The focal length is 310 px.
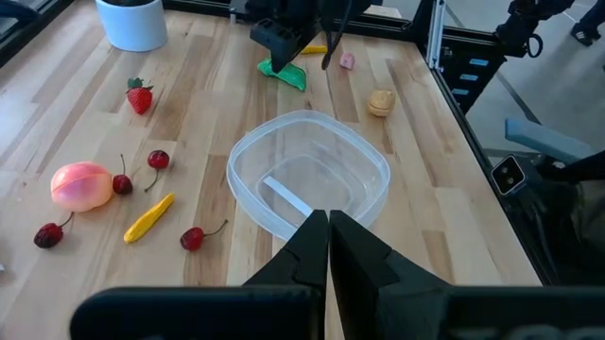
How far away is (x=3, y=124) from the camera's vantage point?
38.6 cm

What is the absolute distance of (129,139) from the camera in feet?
1.321

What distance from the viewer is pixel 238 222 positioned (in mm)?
351

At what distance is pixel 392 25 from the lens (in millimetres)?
707

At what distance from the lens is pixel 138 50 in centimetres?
52.6

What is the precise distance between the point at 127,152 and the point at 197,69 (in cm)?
20.5

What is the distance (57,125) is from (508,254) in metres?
0.602

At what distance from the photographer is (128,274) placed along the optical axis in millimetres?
298

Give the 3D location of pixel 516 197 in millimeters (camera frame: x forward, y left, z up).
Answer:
(415, -290, -34)

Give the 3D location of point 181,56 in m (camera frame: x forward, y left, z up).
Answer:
(0.539, 0.218, 0.207)

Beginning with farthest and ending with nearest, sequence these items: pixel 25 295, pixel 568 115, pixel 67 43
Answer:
1. pixel 568 115
2. pixel 67 43
3. pixel 25 295

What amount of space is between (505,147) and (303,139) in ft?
5.921

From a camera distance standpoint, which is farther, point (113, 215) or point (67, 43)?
point (67, 43)

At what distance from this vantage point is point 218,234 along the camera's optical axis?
0.337m

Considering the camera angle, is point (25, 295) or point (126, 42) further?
point (126, 42)

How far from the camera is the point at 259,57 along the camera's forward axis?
574 millimetres

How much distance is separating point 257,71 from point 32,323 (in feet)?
1.458
